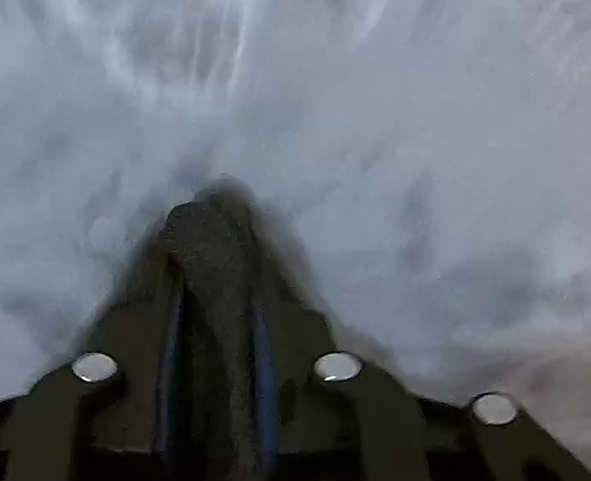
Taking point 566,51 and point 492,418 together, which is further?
point 566,51

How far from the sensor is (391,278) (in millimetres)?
150

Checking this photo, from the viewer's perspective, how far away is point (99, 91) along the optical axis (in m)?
0.15

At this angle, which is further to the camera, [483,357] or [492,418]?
[483,357]

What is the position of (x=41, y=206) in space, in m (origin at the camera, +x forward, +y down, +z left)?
(0.140, -0.008, 0.074)

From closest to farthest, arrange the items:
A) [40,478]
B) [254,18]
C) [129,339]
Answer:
[40,478] → [129,339] → [254,18]

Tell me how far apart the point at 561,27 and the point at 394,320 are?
0.466 feet

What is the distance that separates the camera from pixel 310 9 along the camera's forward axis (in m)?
0.17

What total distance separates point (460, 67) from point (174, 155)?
0.344ft

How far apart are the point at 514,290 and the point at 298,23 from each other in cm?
11.5

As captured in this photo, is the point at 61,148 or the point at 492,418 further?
the point at 61,148

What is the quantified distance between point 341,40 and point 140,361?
12.9cm

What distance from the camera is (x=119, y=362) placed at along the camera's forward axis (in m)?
0.08

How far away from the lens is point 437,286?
0.15m

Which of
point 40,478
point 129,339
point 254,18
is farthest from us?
point 254,18

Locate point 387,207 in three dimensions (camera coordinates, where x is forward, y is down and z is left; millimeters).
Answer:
(155, -9, -28)

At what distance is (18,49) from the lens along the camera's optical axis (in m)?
0.15

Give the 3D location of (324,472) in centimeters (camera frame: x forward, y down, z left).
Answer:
(7.6, 3.7, -0.6)

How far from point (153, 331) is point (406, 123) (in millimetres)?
109

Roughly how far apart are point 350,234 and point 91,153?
81mm

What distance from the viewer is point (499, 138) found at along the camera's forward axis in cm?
16.7

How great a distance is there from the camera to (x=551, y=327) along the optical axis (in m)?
0.15

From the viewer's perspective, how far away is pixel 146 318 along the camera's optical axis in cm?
9.5
